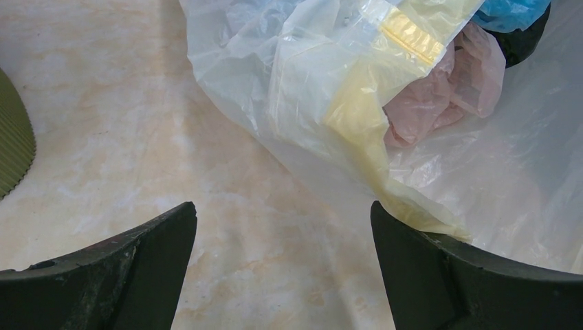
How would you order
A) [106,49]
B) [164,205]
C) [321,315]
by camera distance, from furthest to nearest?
1. [106,49]
2. [164,205]
3. [321,315]

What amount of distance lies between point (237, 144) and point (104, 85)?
15.1cm

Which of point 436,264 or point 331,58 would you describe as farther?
point 331,58

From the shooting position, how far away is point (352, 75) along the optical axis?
0.342 feet

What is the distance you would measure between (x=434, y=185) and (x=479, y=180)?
0.111 feet

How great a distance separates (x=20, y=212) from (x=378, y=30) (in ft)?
0.86

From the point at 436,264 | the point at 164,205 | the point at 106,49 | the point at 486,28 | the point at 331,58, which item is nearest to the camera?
the point at 436,264

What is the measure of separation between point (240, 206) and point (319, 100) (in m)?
0.14

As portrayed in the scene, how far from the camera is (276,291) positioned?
19.5cm

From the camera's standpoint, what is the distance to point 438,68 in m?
0.19

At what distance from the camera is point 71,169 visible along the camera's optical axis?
23.5 cm

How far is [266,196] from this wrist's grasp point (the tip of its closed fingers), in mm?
86

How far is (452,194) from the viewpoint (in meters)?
0.23

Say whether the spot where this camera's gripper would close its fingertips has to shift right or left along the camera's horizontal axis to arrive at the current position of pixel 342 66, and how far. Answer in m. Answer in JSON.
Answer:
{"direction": "right", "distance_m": 0.022}

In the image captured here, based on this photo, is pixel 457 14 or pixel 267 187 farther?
pixel 267 187

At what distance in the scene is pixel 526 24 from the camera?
134mm

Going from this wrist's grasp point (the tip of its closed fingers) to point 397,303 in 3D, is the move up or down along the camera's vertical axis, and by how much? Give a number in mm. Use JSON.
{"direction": "down", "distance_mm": 32}

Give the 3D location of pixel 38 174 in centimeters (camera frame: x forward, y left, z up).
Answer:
(23.0, 19.8, -0.6)

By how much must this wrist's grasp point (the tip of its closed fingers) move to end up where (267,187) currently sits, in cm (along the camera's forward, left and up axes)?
(8.9, 1.5, 0.4)

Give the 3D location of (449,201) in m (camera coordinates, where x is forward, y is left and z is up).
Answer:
(0.232, -0.124, -0.027)

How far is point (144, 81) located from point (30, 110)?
99mm

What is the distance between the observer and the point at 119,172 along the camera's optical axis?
0.775 ft

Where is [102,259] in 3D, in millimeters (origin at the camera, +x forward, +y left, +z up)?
(77, 50, -24)

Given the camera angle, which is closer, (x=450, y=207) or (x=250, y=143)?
(x=450, y=207)

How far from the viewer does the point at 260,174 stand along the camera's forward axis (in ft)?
0.80

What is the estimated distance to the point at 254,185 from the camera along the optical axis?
9.37 inches

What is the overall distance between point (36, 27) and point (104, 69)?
0.12 m
